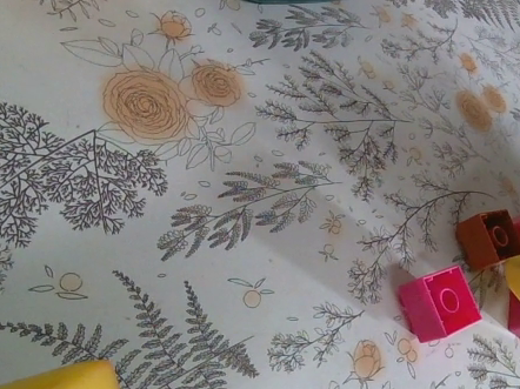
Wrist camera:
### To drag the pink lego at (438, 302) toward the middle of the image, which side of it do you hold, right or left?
left

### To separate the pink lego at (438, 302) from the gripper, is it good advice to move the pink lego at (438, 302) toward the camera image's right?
yes

